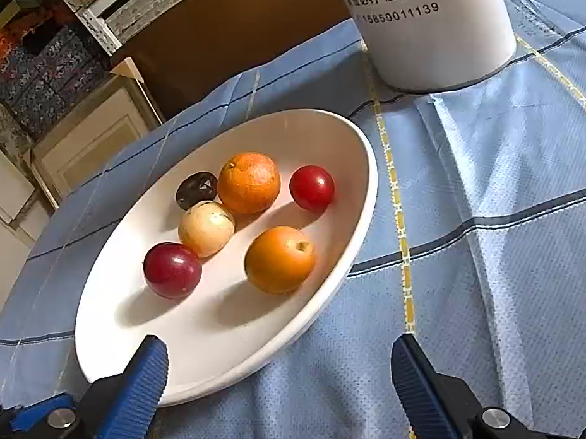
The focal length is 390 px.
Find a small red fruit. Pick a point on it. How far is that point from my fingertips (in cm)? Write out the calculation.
Where the fingertips would meet: pixel (284, 347), depth ≈ 12.9 cm
Small red fruit: pixel (312, 188), depth ≈ 24.3 cm
Ahead = object depth - fingertip depth = 24.3 - 12.9 = 11.4 cm
Right of the fingertips ≈ 1.8 cm
Down from the fingertips ≈ -6.9 cm
Total distance = √(ahead² + right² + down²) = √(11.4² + 1.8² + (-6.9)²) = 13.4 cm
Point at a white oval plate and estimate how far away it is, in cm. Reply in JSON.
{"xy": [127, 316], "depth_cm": 29.5}
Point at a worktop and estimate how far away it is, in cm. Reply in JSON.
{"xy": [563, 253], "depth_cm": 15.3}
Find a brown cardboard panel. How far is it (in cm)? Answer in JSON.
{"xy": [241, 13], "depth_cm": 96.7}
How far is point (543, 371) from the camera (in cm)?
12.8
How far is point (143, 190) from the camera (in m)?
0.479
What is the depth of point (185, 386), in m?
0.199
